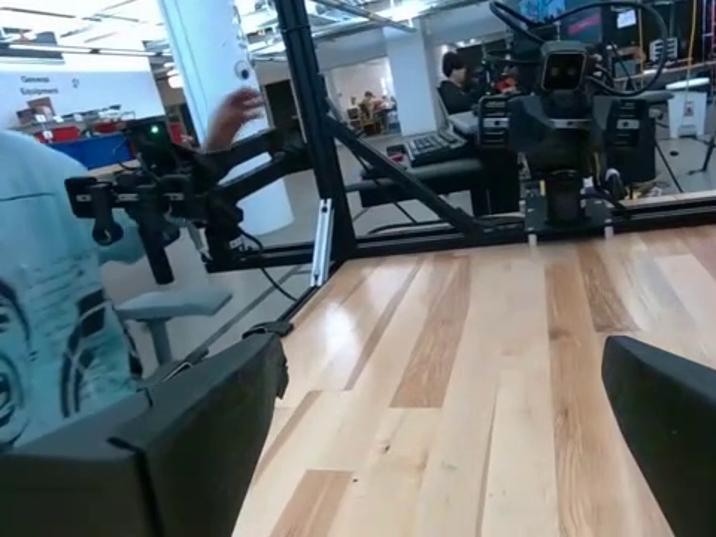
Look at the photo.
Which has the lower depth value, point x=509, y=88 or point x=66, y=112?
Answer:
point x=509, y=88
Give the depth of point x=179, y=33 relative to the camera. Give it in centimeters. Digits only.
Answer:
319.4
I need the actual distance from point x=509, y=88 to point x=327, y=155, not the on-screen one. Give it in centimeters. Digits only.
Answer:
29.8
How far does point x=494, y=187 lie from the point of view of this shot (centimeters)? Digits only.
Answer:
112.1
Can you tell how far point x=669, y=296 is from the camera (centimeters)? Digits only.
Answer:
48.0
